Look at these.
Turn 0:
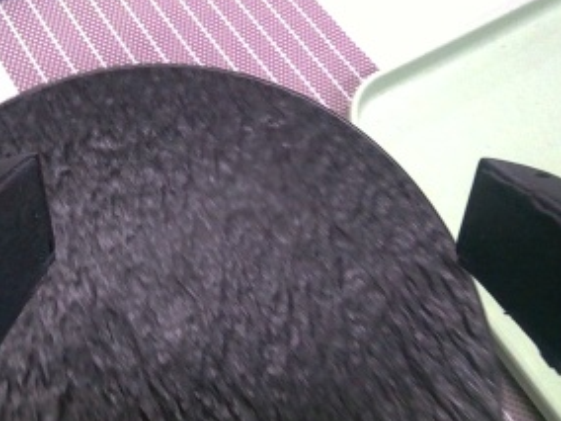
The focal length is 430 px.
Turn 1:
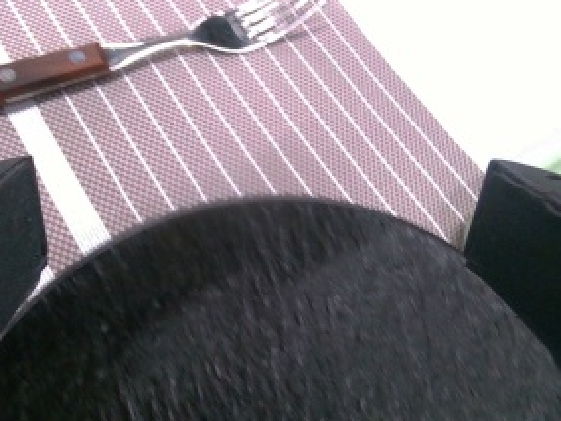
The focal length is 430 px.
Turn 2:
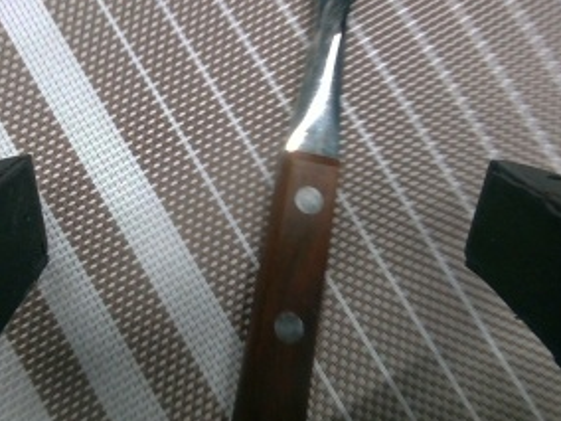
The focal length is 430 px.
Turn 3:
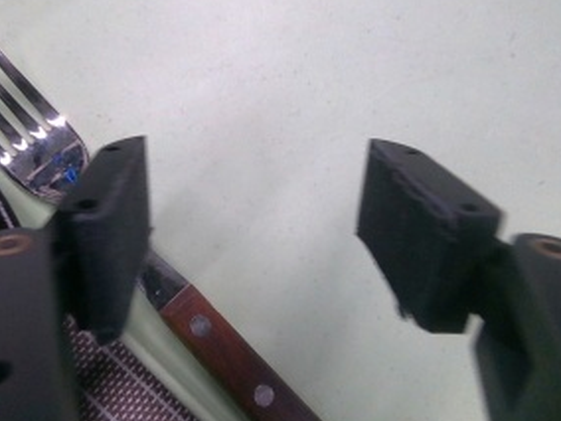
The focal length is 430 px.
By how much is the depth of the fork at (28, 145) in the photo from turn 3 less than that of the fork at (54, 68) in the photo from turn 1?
1.0 in
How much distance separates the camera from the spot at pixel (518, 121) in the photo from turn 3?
7.2 in
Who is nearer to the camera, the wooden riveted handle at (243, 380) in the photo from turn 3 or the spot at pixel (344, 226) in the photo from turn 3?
the wooden riveted handle at (243, 380) in the photo from turn 3
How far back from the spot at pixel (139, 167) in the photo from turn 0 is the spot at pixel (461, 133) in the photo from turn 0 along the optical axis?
2.3 in
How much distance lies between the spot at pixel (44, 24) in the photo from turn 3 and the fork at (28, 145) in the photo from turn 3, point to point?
1.7 in
